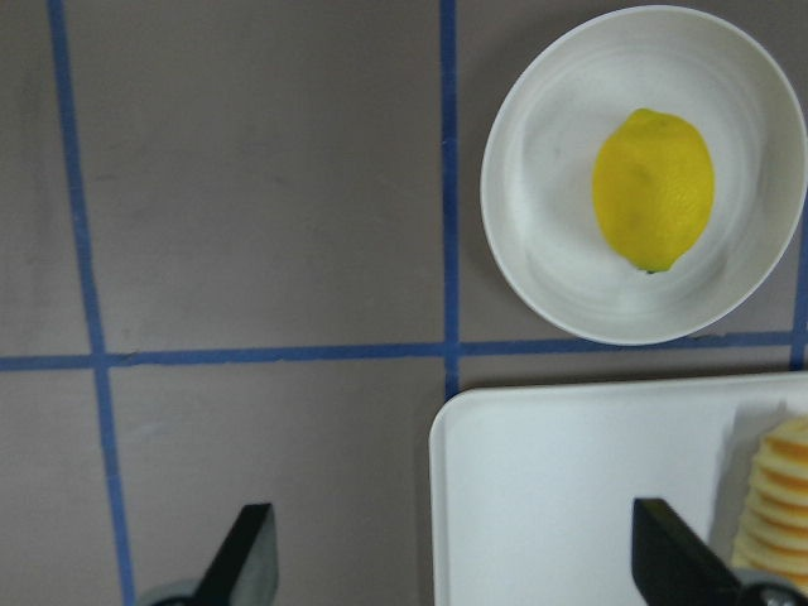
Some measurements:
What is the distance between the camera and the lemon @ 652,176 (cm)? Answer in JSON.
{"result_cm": 31.3}
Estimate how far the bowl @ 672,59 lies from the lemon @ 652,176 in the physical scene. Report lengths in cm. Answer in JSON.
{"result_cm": 9.8}
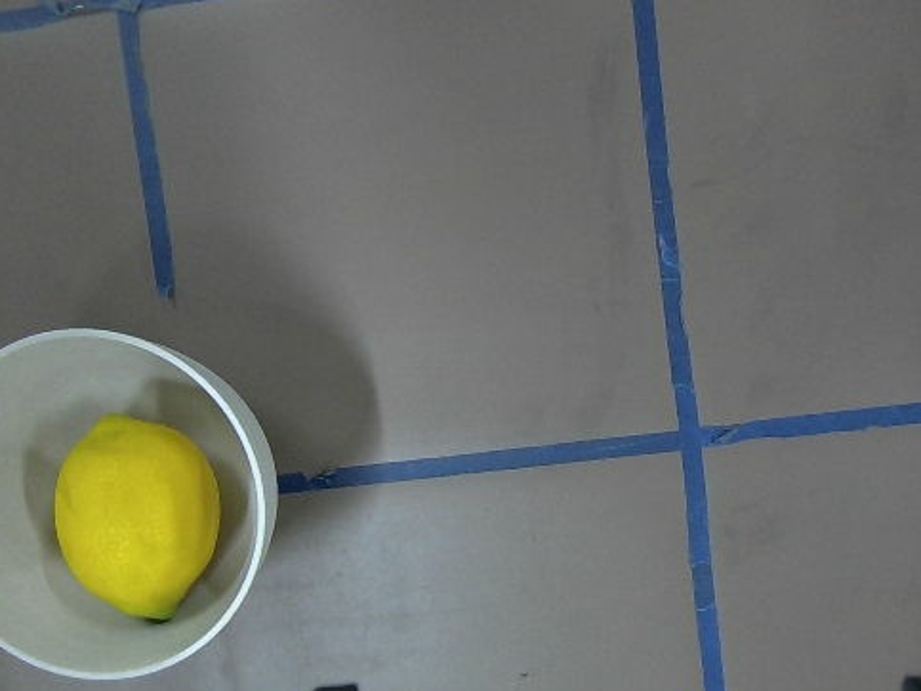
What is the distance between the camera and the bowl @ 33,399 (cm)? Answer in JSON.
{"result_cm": 40.3}
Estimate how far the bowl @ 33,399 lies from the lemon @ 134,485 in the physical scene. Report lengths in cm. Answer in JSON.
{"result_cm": 7.1}
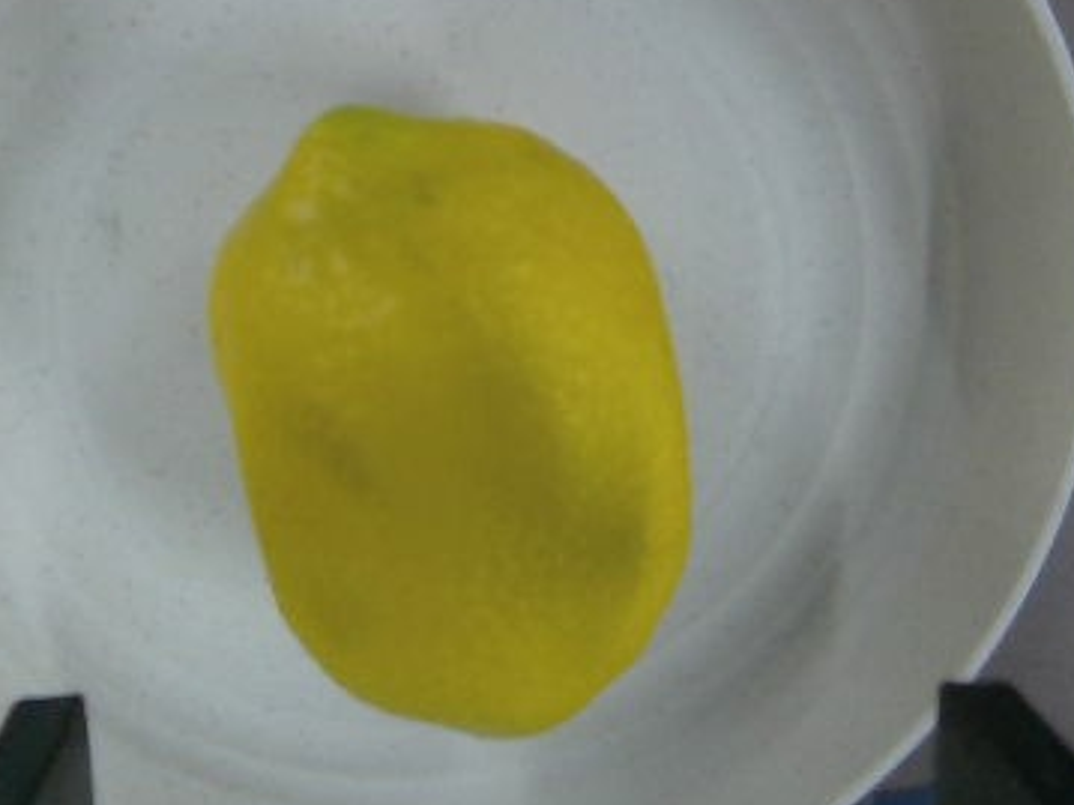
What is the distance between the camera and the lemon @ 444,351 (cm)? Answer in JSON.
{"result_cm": 15.9}
